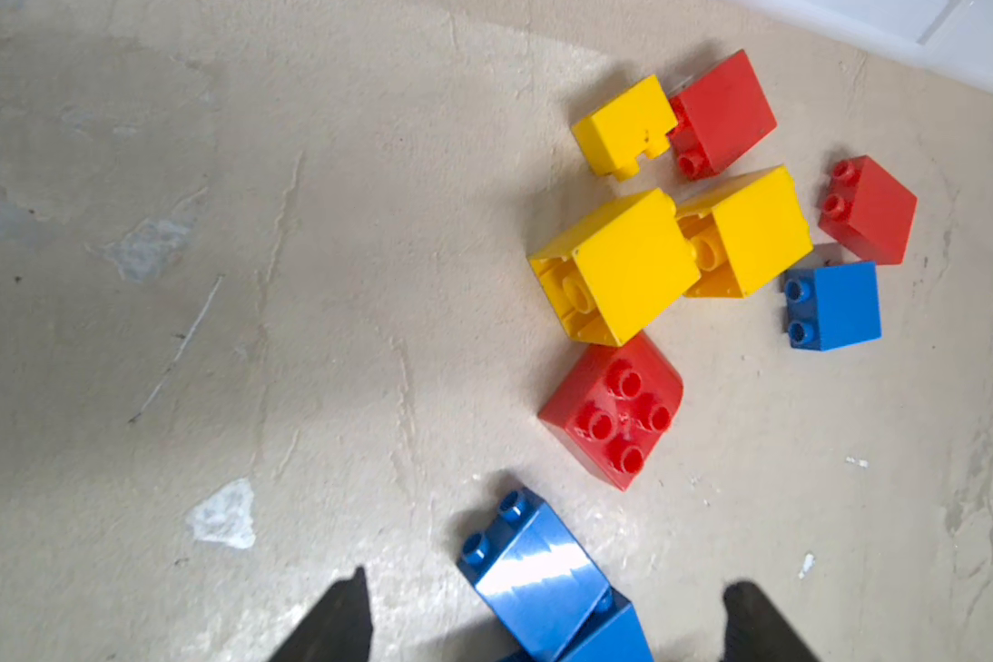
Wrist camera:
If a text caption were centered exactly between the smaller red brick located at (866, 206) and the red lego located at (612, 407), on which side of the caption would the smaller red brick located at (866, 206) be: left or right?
right
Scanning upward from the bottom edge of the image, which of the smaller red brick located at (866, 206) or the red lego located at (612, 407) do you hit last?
the smaller red brick
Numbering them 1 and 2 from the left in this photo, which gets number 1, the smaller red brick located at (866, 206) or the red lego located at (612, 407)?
the red lego
